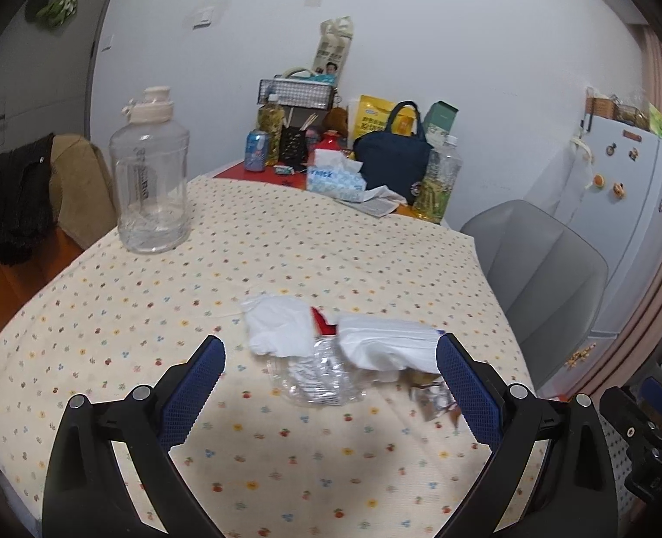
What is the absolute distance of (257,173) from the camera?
0.700 metres

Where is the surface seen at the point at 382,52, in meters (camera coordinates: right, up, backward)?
(0.195, 0.809, -0.742)

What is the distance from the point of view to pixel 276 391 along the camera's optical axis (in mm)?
212

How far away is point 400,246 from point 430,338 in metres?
0.287

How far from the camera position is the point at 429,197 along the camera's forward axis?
2.070 feet

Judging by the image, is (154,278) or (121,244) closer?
(154,278)

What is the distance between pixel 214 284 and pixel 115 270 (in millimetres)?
151

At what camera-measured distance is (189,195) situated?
49.6 centimetres

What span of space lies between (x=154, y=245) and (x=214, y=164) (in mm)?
868

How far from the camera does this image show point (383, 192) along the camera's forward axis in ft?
2.240

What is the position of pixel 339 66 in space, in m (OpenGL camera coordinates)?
(0.030, 0.712, -0.739)

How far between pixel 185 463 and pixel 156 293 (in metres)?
0.199

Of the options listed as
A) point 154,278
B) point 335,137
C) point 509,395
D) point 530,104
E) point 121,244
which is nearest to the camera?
point 509,395

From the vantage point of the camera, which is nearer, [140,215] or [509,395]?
[509,395]

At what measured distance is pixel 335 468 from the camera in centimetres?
16.3

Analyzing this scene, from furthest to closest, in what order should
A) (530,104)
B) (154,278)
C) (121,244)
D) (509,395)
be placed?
(530,104)
(121,244)
(154,278)
(509,395)

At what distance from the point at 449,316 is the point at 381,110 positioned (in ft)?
2.276

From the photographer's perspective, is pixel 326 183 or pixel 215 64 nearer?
pixel 326 183

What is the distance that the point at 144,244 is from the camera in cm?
30.9

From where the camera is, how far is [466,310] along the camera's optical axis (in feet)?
1.206

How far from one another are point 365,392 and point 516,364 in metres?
0.231

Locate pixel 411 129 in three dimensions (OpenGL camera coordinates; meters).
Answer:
(0.265, 0.452, -0.756)

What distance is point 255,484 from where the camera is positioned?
14.0cm
